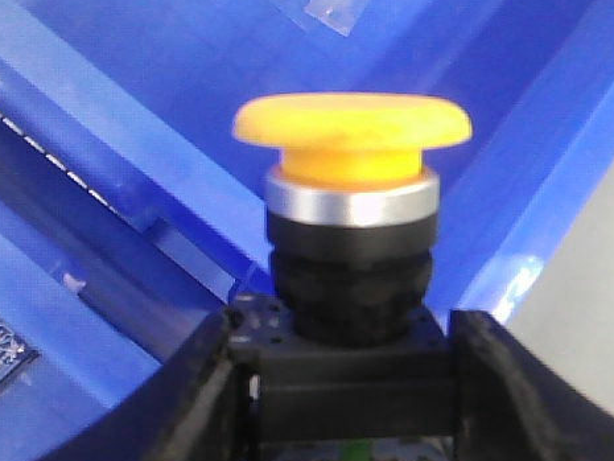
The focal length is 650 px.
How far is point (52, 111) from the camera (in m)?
0.192
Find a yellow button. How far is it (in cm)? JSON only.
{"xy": [341, 139], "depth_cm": 9.9}
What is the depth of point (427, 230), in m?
0.109
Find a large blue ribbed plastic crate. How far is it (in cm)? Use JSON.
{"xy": [153, 16], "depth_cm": 36.8}
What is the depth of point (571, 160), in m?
0.211
